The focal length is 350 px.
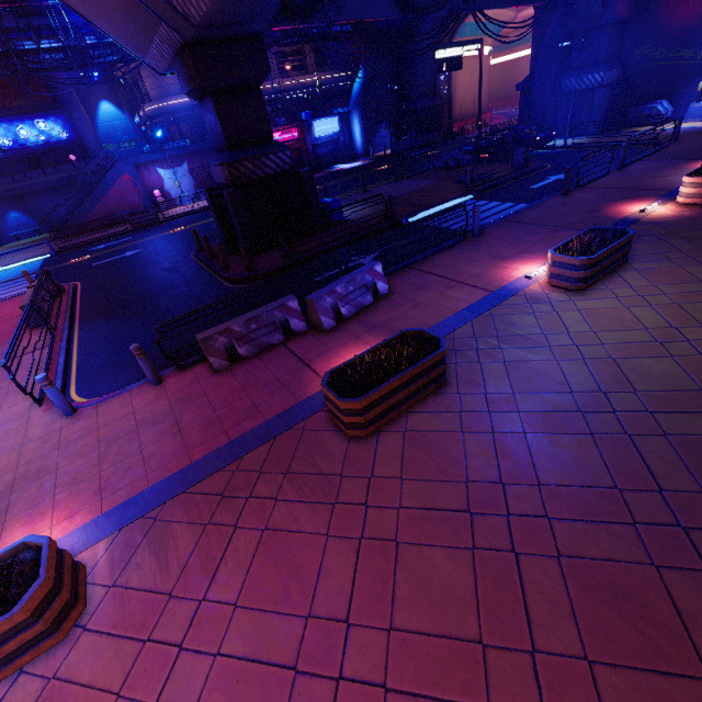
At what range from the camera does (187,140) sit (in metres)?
33.2

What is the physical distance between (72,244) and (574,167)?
33.9m

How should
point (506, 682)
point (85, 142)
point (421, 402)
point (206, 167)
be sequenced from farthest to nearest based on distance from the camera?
point (85, 142) > point (206, 167) > point (421, 402) > point (506, 682)

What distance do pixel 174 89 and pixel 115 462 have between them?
141 feet

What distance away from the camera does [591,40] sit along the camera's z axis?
23688 millimetres

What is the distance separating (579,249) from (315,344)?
21.6 ft

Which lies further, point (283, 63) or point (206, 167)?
point (283, 63)

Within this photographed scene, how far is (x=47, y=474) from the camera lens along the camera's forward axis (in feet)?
20.8

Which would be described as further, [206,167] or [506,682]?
[206,167]

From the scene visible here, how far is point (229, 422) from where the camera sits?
6.62 m

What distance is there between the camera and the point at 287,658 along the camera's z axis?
3.52m

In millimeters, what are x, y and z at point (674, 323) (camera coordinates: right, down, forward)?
(6158, -533, 6691)

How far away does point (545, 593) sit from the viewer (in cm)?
358

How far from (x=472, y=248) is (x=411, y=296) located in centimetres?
370

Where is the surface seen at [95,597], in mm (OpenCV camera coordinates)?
(-3170, 3061, 4363)

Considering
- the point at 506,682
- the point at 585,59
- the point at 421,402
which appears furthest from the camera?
the point at 585,59

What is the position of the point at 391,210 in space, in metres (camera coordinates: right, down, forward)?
(1.83, -6.45, 16.06)

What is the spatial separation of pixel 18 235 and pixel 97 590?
140ft

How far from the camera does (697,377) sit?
18.1ft

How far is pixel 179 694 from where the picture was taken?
3.44 metres

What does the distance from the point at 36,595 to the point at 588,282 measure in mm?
10616

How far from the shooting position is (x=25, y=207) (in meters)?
32.9

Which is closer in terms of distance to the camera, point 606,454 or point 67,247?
point 606,454
